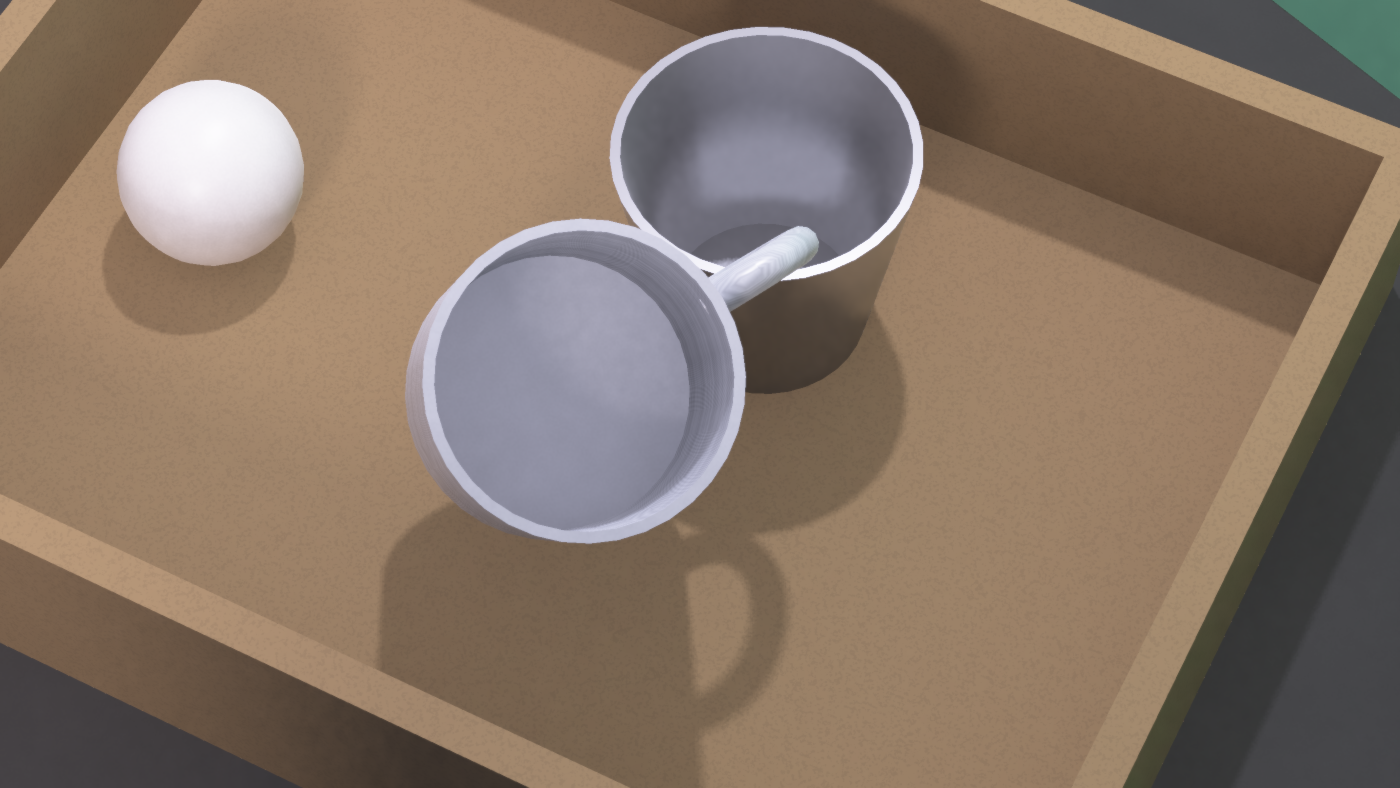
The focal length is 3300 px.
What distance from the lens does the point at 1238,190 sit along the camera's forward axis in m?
1.001

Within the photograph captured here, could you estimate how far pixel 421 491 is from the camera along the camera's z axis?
98.3cm

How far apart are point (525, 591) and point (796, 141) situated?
16.1cm

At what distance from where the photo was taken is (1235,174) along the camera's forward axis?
996 millimetres

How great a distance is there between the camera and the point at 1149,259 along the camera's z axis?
102.5cm

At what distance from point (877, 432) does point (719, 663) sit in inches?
3.59

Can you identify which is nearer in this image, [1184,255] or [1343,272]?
[1343,272]

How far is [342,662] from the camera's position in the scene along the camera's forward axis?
87.2 cm

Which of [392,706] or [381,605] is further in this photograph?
[381,605]

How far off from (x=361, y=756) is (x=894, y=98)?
24.5cm

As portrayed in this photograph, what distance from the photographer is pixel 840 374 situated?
1.003 m

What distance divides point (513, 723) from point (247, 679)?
3.51 inches

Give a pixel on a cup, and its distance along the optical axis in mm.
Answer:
(769, 170), 1011 mm

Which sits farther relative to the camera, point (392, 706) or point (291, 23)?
point (291, 23)

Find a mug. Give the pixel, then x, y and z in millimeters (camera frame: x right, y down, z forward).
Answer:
[585,378], at (-32, -4, 932)

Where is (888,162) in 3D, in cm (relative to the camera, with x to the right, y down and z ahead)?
(5.6, -6.8, 97.2)

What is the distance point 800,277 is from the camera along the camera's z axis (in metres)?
0.924

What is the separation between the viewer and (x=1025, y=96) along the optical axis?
1.015 metres

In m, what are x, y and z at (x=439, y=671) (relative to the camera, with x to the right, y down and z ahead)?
(-0.075, 0.080, 0.951)
